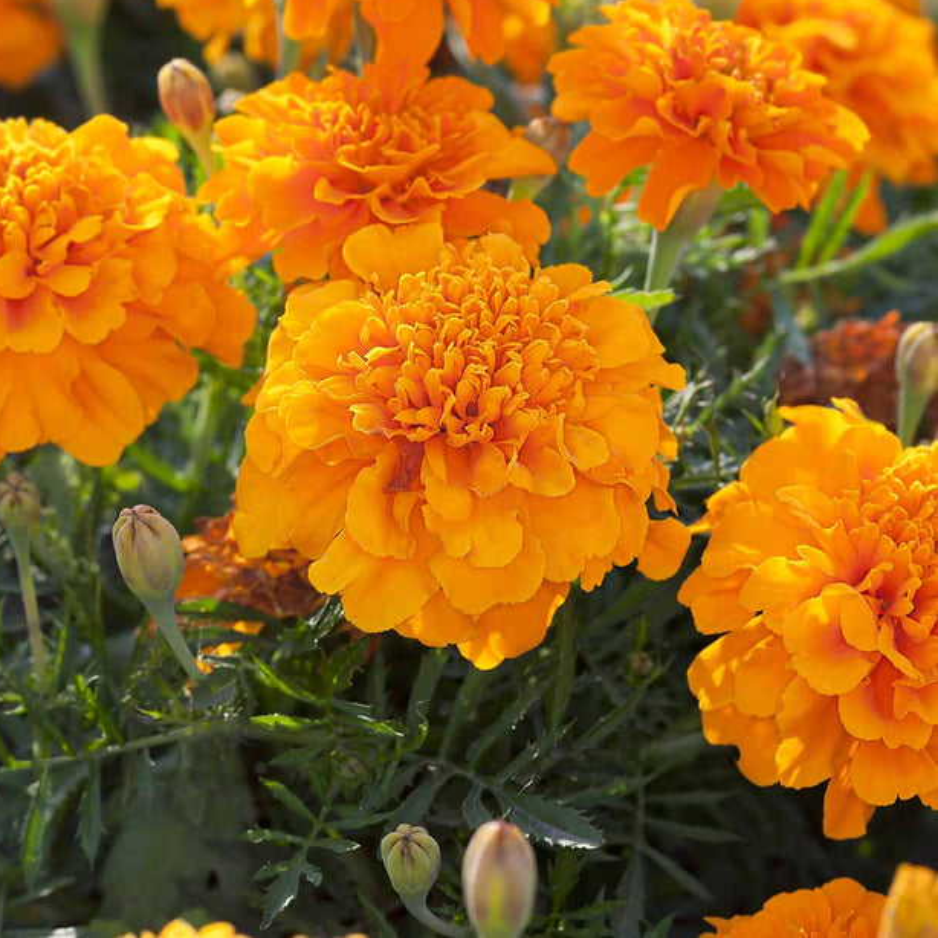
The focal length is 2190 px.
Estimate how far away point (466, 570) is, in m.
0.294
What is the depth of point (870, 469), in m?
0.323
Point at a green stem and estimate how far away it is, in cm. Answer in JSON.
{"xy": [29, 601], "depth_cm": 33.9}
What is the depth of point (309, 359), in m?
0.304
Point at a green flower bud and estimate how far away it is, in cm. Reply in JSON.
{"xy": [148, 553], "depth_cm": 30.7}
